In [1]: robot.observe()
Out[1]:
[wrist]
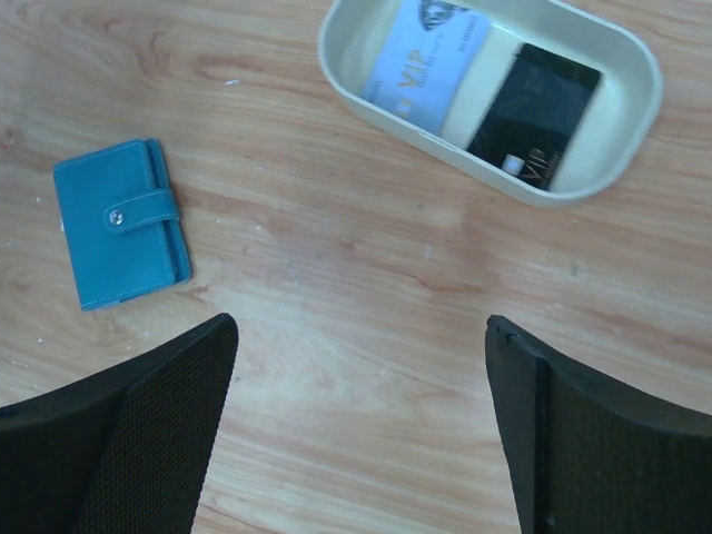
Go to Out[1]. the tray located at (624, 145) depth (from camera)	26.3 centimeters
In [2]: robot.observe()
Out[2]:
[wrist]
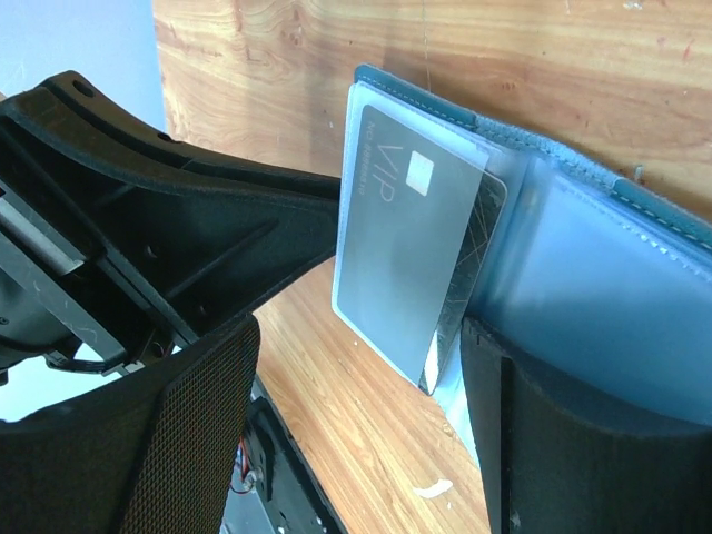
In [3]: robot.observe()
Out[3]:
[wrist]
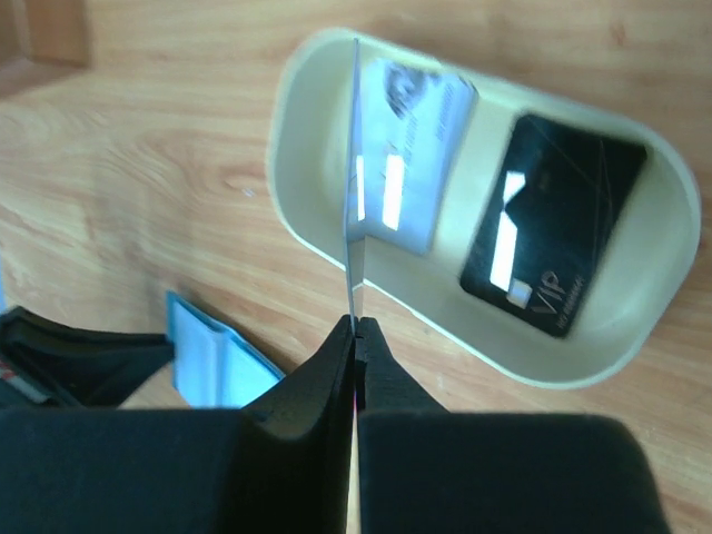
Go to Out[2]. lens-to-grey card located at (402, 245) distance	14.5 centimeters
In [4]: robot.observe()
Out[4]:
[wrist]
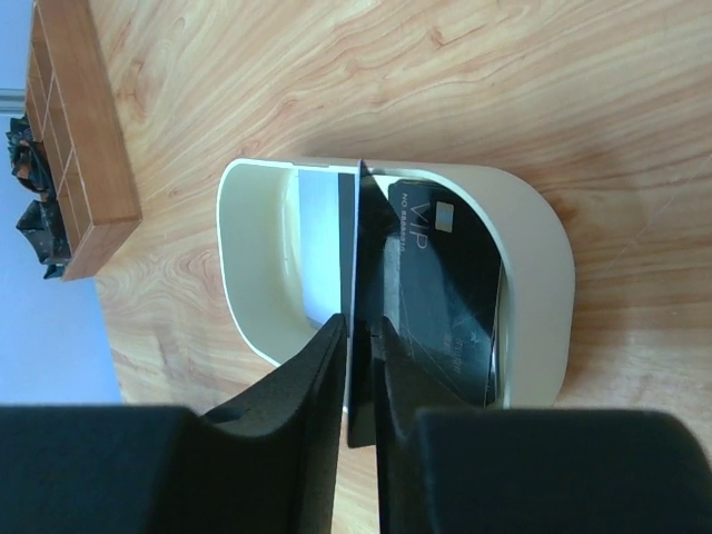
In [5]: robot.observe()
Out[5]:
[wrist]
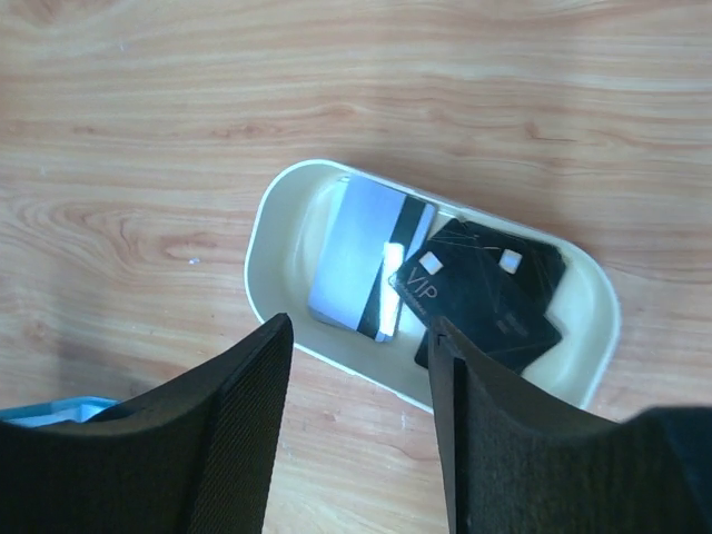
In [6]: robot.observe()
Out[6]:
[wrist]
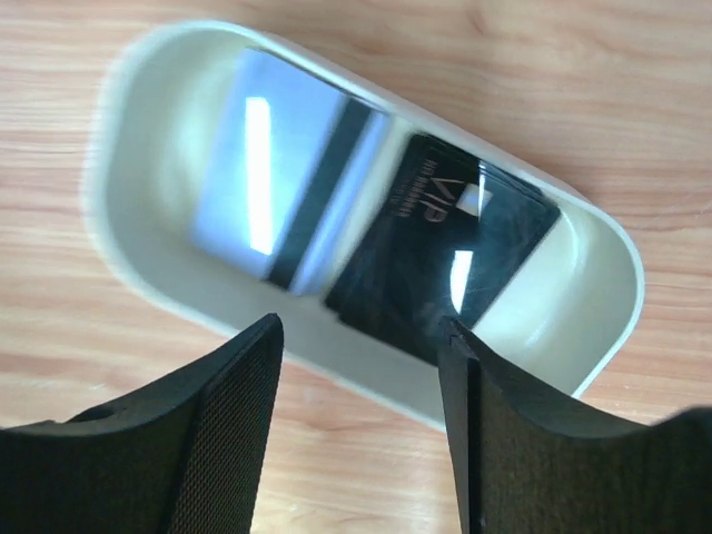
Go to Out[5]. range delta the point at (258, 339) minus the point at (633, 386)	-12.0 centimeters
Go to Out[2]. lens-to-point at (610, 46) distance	9.6 centimeters
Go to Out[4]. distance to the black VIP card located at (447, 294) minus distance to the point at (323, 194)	-5.7 centimeters
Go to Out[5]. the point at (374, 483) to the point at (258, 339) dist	22.4 centimeters
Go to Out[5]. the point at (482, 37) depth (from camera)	25.1 centimeters
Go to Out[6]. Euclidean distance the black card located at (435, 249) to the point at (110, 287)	15.6 centimeters
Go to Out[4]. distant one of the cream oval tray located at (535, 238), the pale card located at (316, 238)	the pale card
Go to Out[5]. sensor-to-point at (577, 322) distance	24.0 centimeters
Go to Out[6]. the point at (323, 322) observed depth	21.1 centimeters
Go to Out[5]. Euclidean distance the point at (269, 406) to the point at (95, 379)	34.3 centimeters
